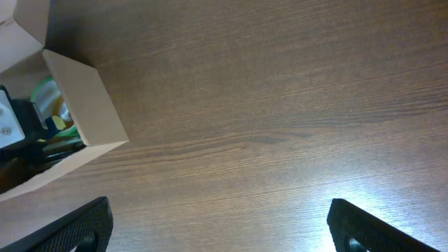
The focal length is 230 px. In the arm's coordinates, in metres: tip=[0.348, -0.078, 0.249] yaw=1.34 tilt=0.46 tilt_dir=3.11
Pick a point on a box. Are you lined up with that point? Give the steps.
Box: at (77, 78)
Spot straight below the gripper: (239, 151)
Gap right in the image ≈ -0.227 m
Gap up in the image ≈ 0.107 m
Image right, in the arm's axes = (cos(yaw), sin(yaw)) = (cos(1.34), sin(1.34)) = (0.229, 0.973)
Image up, in the arm's axes = (-sin(yaw), cos(yaw)) = (-0.973, 0.229)
Move = gap right · image right + gap up · image up = -0.227 · (0.229, 0.973) + 0.107 · (-0.973, 0.229) = (-0.156, -0.196) m
Goal = tip + move = (0.348, -0.078) + (-0.156, -0.196) = (0.192, -0.274) m
Distance to move = √((-0.156)² + (-0.196)²) = 0.251 m
Lined up (within 0.02 m)? 0.251 ≥ 0.02, so no
